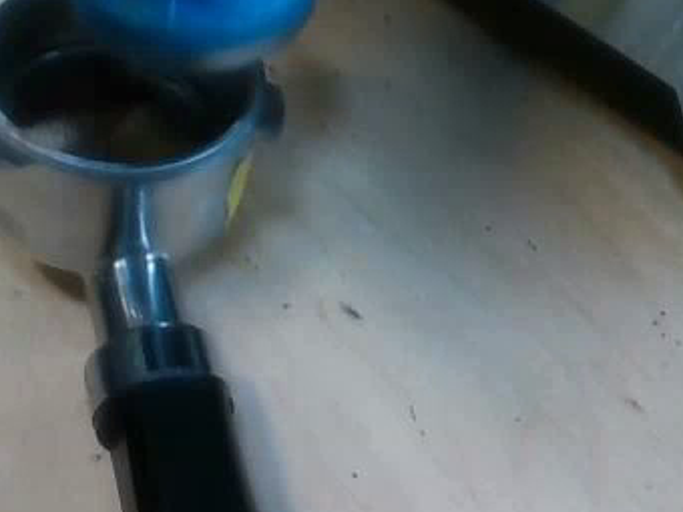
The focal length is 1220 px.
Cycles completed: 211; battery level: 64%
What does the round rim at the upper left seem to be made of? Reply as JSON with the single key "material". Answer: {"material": "metal"}
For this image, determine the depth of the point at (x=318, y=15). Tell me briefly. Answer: Somewhere near 29.4 cm.
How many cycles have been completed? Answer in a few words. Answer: 211 cycles
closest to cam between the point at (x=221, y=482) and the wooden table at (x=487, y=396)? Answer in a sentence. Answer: Pretty sure it's the point at (x=221, y=482).
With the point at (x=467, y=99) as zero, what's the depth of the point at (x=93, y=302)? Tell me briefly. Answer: Just about -4.9 cm.
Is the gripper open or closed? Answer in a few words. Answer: Can't tell from this photo
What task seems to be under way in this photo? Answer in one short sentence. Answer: Someone or something seems to be preparing coffee for an espresso machine.
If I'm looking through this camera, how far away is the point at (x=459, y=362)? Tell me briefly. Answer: 24.6 cm.
